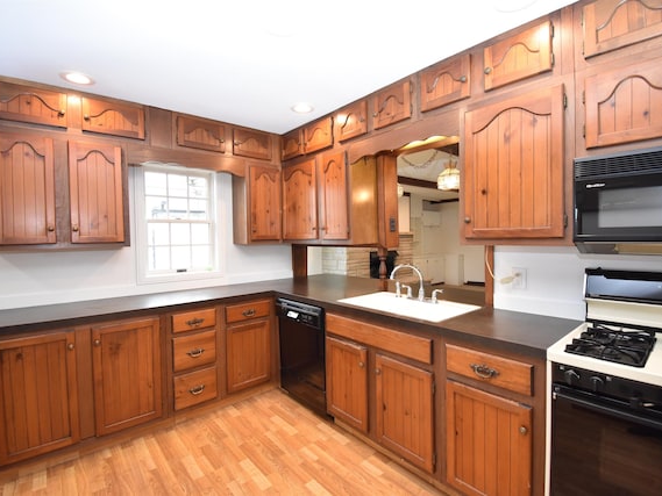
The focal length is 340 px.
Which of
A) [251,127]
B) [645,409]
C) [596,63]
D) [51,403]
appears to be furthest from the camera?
[251,127]

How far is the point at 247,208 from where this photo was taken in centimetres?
320

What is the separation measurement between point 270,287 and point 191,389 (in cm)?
102

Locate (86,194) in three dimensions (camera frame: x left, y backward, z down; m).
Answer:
(1.70, -2.39, -0.37)

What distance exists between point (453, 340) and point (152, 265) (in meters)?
2.55

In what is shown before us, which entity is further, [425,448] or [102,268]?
[102,268]

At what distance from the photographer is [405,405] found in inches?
75.5

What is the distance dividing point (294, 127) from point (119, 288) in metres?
2.04

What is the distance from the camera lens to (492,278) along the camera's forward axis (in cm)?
210

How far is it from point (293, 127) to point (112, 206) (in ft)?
5.39

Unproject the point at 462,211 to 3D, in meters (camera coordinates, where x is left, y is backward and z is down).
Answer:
(-0.75, -1.93, -0.21)

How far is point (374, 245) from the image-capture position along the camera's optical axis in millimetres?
2857

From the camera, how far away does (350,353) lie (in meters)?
2.22

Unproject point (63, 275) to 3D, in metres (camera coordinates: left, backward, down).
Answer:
(1.97, -2.54, 0.21)

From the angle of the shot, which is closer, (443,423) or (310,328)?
(443,423)

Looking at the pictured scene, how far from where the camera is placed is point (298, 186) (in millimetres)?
3190

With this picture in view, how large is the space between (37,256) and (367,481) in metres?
2.66

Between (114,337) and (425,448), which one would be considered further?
(114,337)

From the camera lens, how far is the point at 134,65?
6.73ft

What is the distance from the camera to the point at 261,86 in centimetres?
236

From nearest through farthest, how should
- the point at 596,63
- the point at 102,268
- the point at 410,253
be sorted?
the point at 596,63, the point at 102,268, the point at 410,253

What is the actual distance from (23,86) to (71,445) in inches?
89.9

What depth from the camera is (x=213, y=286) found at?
3249 millimetres
